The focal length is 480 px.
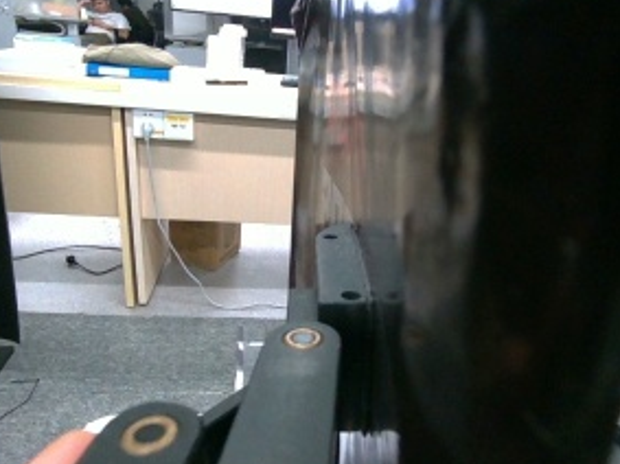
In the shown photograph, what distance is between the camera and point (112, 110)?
52.85 inches

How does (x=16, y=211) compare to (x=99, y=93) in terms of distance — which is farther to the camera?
(x=16, y=211)

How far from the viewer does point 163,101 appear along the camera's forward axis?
1343 mm

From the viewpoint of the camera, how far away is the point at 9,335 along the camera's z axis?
4.001 ft

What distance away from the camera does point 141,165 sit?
1.429 meters

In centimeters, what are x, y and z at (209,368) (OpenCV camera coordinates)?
(-29.2, 39.8, 139.2)

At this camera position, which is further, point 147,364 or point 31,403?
point 147,364

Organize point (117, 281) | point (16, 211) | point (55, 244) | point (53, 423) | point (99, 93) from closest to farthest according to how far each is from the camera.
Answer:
point (53, 423)
point (99, 93)
point (16, 211)
point (117, 281)
point (55, 244)

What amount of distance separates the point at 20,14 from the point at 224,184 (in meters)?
4.040

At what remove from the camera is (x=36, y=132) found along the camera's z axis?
1.352 m

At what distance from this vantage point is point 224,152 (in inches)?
56.25

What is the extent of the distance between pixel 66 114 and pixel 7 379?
28.88 inches

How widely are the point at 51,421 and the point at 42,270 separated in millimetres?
785

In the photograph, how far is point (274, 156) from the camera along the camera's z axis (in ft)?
4.749

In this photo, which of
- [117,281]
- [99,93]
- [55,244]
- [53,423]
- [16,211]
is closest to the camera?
[53,423]

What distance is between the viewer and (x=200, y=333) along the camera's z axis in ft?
5.037

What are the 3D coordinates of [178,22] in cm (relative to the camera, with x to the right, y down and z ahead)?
(-121.8, -194.6, 443.6)

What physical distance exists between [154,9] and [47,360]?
13.732ft

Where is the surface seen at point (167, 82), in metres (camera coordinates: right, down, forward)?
(-0.419, -0.444, 1.413)

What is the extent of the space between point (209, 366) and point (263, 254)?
739 millimetres

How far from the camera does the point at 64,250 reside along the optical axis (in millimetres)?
1940

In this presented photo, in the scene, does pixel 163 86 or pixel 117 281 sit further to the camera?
pixel 117 281

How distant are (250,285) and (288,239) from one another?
451 millimetres
